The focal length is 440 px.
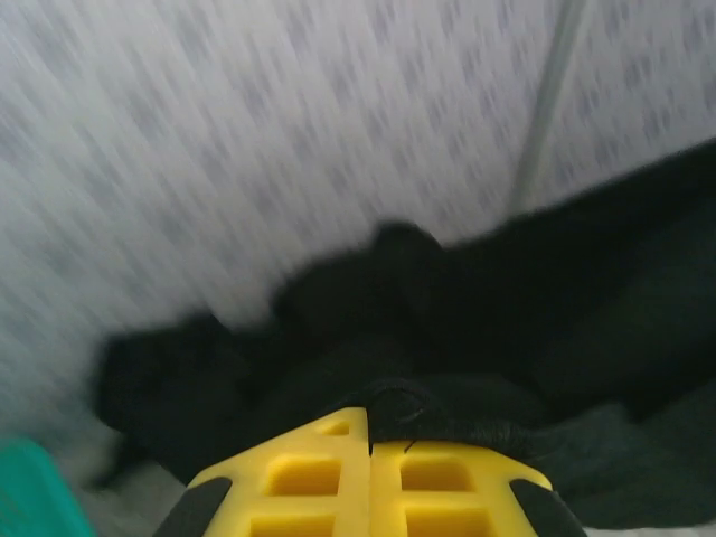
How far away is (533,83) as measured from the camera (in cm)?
76.9

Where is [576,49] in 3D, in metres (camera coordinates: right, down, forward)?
(0.357, -0.367, 0.727)

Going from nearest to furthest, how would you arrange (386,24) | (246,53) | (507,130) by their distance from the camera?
(246,53), (386,24), (507,130)

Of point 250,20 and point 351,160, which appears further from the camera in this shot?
point 351,160

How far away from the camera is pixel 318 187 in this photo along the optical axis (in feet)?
1.98

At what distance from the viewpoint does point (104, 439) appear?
0.60 m

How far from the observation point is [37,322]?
0.47 m

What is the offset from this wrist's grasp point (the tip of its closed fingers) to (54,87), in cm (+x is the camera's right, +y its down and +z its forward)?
(-26.9, -19.2, 28.2)

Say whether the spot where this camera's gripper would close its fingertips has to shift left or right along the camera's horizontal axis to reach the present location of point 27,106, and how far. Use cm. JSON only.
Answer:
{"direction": "left", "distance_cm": 28.8}

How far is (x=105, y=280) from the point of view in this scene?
1.601ft

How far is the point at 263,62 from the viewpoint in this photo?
472 millimetres

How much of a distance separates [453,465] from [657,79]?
0.79 m

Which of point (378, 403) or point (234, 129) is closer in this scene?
point (378, 403)

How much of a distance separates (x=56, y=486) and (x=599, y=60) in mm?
931

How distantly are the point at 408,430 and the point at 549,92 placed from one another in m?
0.84

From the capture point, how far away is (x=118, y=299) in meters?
0.51

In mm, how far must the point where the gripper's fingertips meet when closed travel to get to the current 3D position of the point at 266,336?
567

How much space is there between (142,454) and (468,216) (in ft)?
2.20

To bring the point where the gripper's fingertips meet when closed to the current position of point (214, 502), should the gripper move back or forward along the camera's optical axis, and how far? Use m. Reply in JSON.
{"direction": "back", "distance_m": 0.035}

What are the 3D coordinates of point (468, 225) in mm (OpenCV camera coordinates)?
(208, -87, 873)

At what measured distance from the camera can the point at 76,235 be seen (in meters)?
0.45

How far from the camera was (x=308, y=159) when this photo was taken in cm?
56.9

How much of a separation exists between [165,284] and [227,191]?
13.8 cm

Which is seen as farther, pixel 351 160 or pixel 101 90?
pixel 351 160

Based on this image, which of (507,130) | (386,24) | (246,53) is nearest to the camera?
(246,53)

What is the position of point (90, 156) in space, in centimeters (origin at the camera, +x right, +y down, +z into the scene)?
(-26.2, -10.9, 41.7)

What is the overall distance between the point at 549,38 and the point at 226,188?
1.966ft
